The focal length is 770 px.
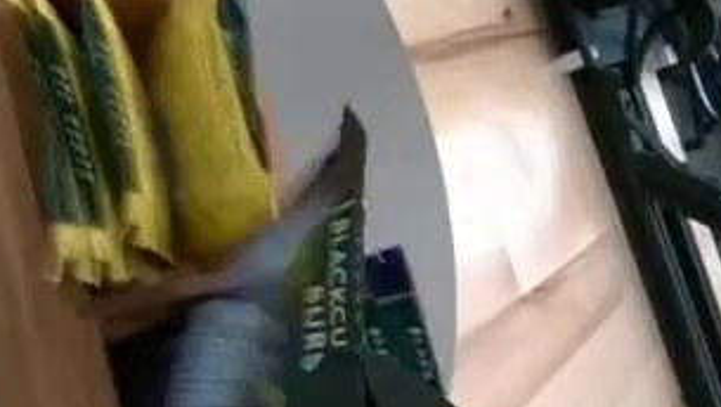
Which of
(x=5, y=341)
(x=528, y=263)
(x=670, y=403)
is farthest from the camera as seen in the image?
(x=670, y=403)

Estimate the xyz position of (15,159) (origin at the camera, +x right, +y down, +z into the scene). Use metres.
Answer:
(-0.073, -0.009, 0.156)

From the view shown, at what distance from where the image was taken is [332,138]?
316 mm

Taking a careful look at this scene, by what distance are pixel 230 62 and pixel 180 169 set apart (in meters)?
0.027

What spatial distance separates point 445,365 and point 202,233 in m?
0.182

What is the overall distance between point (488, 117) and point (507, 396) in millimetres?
151

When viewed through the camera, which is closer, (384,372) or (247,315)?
(384,372)

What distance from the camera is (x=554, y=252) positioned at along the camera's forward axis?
1.468ft

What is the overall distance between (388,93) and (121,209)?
0.717 feet

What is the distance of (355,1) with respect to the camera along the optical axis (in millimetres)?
356

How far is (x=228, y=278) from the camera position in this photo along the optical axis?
18.5 centimetres

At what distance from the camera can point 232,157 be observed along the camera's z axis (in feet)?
0.573

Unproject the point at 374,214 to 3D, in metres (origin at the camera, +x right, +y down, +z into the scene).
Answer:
(0.005, 0.005, 0.324)

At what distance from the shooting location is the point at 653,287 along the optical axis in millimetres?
537

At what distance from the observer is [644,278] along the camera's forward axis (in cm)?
53.8

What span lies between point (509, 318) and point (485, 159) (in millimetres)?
85

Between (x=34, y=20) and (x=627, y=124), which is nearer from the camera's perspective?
(x=34, y=20)

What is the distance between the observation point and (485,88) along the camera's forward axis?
0.436 meters

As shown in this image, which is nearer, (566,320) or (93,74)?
(93,74)

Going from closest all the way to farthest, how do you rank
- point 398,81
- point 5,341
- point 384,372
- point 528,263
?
point 384,372, point 5,341, point 398,81, point 528,263

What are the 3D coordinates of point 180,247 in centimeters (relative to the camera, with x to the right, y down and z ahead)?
(-4.4, 1.1, 18.3)

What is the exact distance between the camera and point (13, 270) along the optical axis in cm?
16.2

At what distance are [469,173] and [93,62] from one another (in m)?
0.264
